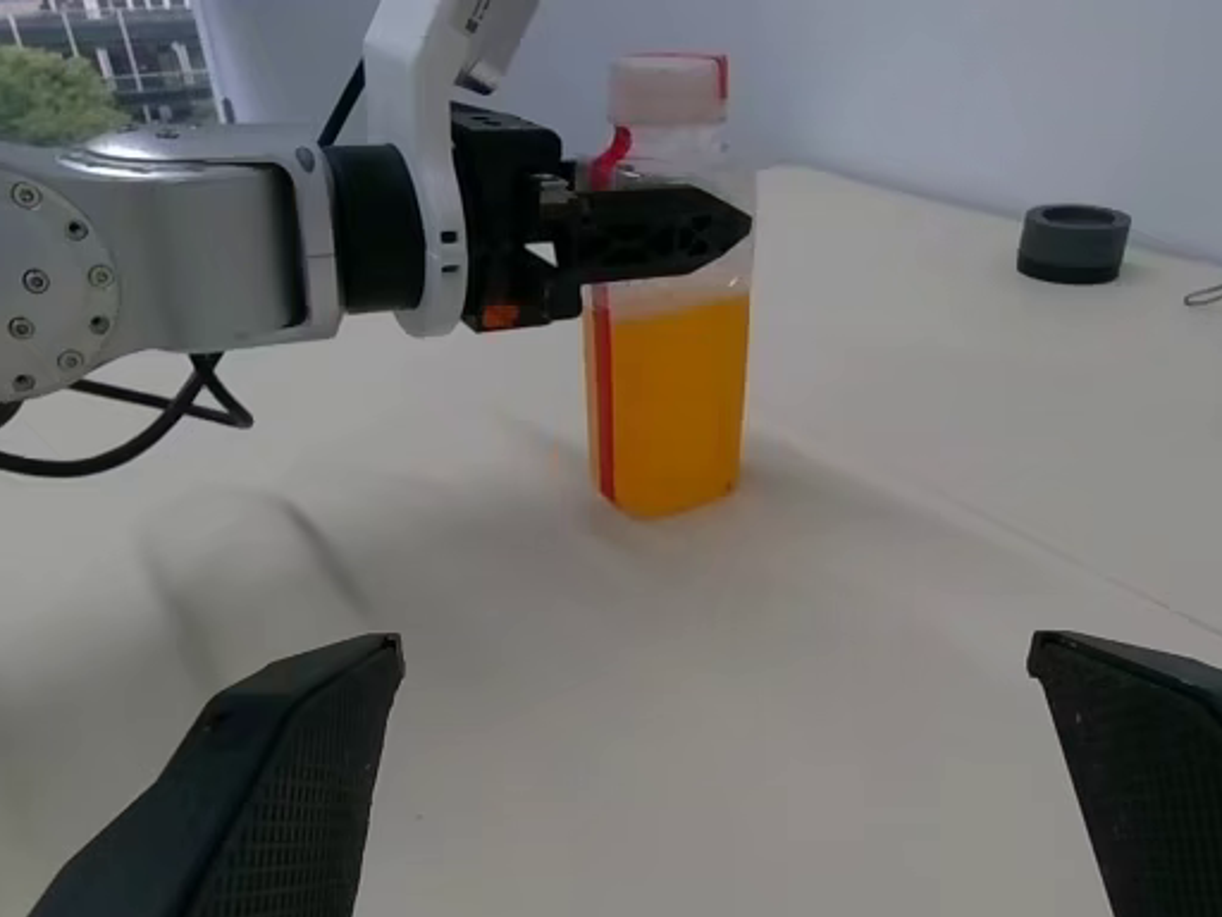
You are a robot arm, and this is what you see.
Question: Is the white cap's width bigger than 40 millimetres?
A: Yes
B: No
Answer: B

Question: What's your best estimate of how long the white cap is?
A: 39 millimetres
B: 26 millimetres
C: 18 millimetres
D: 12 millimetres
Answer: A

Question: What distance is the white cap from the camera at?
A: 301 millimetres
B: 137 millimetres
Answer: A

